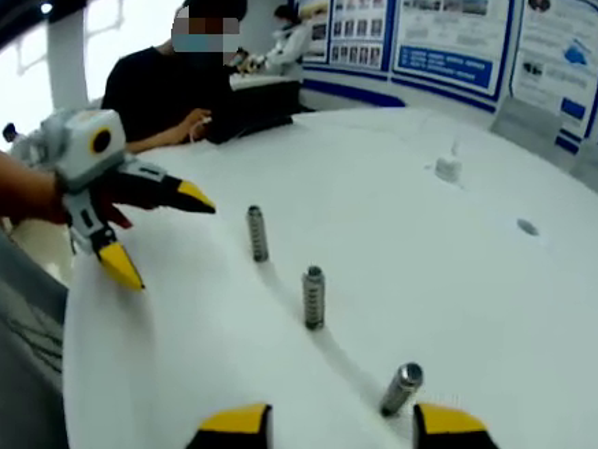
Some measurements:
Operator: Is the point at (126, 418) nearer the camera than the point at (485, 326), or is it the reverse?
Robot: The point at (126, 418).
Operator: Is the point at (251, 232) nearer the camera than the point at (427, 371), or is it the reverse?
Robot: The point at (427, 371).
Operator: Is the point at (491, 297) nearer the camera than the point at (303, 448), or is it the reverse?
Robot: The point at (303, 448).
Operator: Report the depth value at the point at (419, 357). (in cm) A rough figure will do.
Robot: 19 centimetres.
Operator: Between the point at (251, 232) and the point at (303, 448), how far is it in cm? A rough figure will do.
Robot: 19 centimetres.
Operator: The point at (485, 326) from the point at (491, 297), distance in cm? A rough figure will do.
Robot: 4 centimetres.
